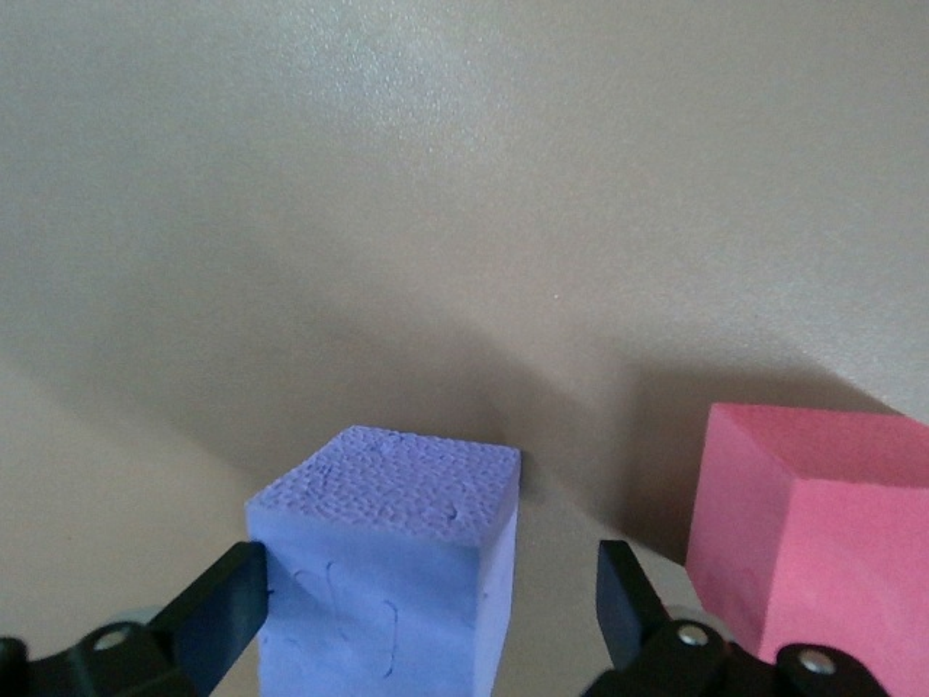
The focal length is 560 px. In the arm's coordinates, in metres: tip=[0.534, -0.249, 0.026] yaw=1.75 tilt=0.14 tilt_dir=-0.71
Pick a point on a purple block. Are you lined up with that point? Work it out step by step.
Purple block: pixel (388, 533)
Where the gripper would land: (433, 567)
Error right in the image ≈ -0.005 m
Error up in the image ≈ 0.026 m
Image right, in the arm's axes = (cos(yaw), sin(yaw)) = (cos(1.75), sin(1.75)) = (-0.178, 0.984)
Image up, in the arm's axes = (-sin(yaw), cos(yaw)) = (-0.984, -0.178)
Move = error right · image right + error up · image up = -0.005 · (-0.178, 0.984) + 0.026 · (-0.984, -0.178) = (-0.025, -0.010) m
Goal = tip + move = (0.534, -0.249) + (-0.025, -0.010) = (0.509, -0.259) m
Distance to move = √((-0.025)² + (-0.010)²) = 0.027 m
Lined up (within 0.02 m)? 0.027 ≥ 0.02, so no
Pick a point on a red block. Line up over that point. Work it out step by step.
Red block: pixel (807, 552)
Where the gripper would land: (433, 567)
Error right in the image ≈ 0.089 m
Error up in the image ≈ 0.025 m
Image right, in the arm's axes = (cos(yaw), sin(yaw)) = (cos(1.75), sin(1.75)) = (-0.178, 0.984)
Image up, in the arm's axes = (-sin(yaw), cos(yaw)) = (-0.984, -0.178)
Move = error right · image right + error up · image up = 0.089 · (-0.178, 0.984) + 0.025 · (-0.984, -0.178) = (-0.040, 0.083) m
Goal = tip + move = (0.534, -0.249) + (-0.040, 0.083) = (0.494, -0.166) m
Distance to move = √((-0.040)² + 0.083²) = 0.092 m
Already lined up (within 0.02 m)? 0.092 ≥ 0.02, so no
